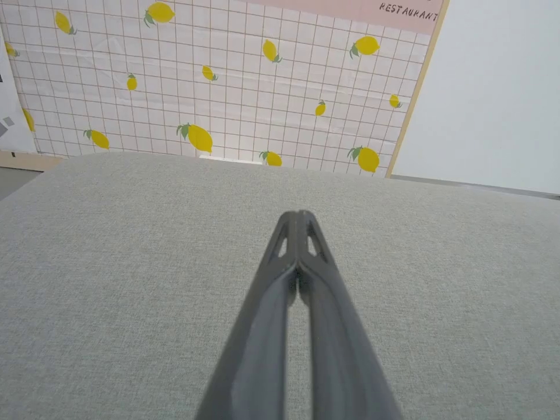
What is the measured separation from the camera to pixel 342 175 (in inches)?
18.82

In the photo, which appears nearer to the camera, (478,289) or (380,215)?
(478,289)

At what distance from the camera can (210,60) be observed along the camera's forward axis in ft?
2.723

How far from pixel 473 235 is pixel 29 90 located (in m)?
1.227

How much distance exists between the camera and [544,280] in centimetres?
30.6

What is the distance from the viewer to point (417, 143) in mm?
1151

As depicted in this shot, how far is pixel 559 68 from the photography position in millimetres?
980

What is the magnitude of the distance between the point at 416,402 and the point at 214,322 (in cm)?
15.4

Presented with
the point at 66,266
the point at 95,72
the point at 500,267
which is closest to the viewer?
the point at 66,266

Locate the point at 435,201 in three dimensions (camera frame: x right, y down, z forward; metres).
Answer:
(0.243, -0.014, 0.439)

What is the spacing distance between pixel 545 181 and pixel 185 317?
1673 millimetres

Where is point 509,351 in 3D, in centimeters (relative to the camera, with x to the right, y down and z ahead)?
(19.2, 11.9, 23.1)

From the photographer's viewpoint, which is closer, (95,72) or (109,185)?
(109,185)

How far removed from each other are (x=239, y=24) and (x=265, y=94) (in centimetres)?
20.1

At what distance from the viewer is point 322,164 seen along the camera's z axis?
3.286 ft

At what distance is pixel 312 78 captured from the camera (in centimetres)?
86.0

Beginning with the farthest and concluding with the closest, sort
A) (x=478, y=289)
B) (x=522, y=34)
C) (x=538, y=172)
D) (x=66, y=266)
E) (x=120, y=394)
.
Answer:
(x=538, y=172)
(x=522, y=34)
(x=478, y=289)
(x=66, y=266)
(x=120, y=394)

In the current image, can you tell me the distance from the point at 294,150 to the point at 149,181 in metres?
0.665

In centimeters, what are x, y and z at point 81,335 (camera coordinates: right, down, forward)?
(-14.1, 8.9, 20.3)

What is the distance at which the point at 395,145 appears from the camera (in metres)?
0.976

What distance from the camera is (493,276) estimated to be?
0.987 feet

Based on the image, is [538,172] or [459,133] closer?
[459,133]

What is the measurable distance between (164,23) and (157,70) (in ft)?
0.427
